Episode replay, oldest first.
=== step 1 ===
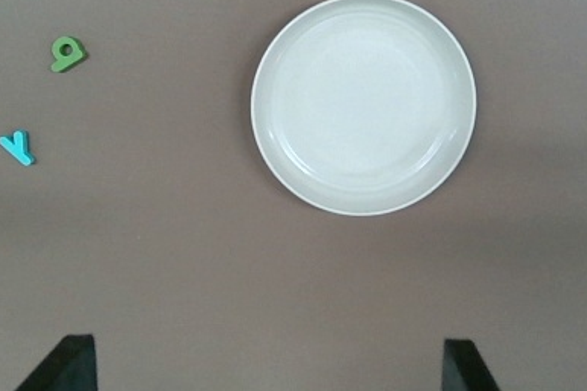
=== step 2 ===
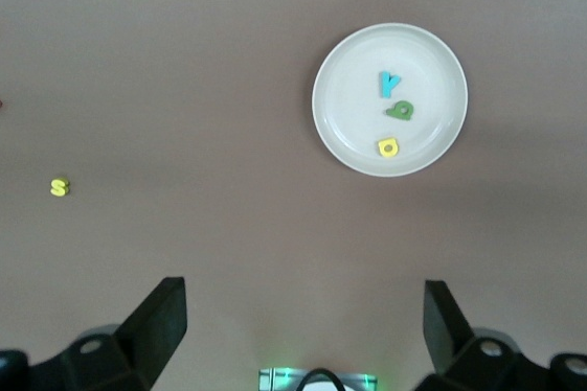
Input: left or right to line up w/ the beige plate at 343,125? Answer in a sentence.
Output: The lateral correction needed for the beige plate at 343,125 is to the right.
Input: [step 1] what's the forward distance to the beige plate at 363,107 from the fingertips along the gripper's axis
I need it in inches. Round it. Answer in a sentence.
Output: The beige plate at 363,107 lies ahead of the gripper tips, along the gripper axis, by 15 inches.
